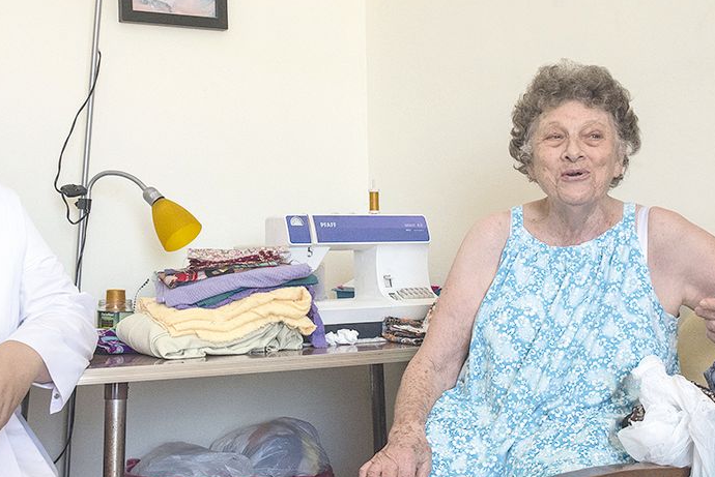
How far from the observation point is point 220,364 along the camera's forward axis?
2260 mm

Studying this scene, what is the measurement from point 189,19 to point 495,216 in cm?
137

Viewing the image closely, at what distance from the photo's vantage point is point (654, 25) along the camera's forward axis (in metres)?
2.51

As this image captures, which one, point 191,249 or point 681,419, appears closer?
point 681,419

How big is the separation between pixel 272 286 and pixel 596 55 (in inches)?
37.9

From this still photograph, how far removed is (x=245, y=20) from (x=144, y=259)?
0.79 metres

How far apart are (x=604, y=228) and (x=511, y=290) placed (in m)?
0.22

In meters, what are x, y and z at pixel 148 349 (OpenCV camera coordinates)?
(-0.45, 0.24, 2.33)

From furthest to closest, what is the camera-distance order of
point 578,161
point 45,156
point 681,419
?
point 45,156, point 578,161, point 681,419

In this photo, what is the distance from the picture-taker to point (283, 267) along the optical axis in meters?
2.53

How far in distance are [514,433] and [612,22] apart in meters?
1.11

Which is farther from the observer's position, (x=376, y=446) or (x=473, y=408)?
(x=376, y=446)

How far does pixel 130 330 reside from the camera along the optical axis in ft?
7.92

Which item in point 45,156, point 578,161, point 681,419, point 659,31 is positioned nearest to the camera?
point 681,419

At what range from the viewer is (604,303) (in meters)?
2.06

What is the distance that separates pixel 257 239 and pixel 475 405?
139 centimetres

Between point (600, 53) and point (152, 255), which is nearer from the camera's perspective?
point (600, 53)

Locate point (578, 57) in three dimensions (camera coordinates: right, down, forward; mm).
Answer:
(543, -447, 2731)

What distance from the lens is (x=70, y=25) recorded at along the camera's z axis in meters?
3.03

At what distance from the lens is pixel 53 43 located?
300cm

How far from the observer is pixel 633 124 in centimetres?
217

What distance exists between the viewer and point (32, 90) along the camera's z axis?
9.73ft

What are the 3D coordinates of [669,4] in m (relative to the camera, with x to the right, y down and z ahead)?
(0.69, -0.52, 2.48)
